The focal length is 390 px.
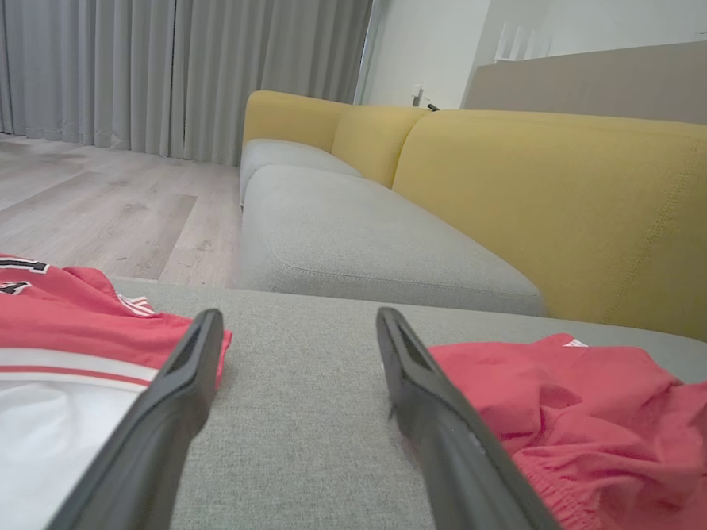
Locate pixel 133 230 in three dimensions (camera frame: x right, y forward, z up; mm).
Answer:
(-899, 1490, 146)

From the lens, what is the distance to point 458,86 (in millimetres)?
1925

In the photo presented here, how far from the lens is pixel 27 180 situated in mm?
1819

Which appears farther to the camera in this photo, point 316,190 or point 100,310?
point 316,190

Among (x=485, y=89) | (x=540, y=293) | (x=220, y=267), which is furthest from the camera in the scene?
(x=485, y=89)

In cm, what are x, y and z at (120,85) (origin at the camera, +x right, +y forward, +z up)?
(-189.6, 298.6, 148.2)

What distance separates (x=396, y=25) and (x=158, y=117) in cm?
199.5

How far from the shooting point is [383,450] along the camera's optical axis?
0.236 m

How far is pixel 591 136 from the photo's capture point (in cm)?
85.8

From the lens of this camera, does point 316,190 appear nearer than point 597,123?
No

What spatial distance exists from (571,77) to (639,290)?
2.872 ft

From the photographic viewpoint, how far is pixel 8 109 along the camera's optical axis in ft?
9.150

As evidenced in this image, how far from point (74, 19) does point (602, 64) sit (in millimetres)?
3490

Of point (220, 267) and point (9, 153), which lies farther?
point (9, 153)

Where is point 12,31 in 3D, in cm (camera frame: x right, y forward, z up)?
(-260.5, 264.5, 182.5)

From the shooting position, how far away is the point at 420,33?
94.11 inches

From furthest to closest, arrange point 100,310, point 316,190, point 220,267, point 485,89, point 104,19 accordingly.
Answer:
point 104,19 > point 485,89 > point 220,267 > point 316,190 > point 100,310

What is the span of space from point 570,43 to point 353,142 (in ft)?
3.472

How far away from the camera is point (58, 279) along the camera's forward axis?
250mm

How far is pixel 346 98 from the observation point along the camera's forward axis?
3.522 meters

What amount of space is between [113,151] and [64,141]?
0.487 m

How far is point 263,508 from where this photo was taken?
181 mm

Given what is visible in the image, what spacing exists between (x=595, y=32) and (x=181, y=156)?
9.710 ft
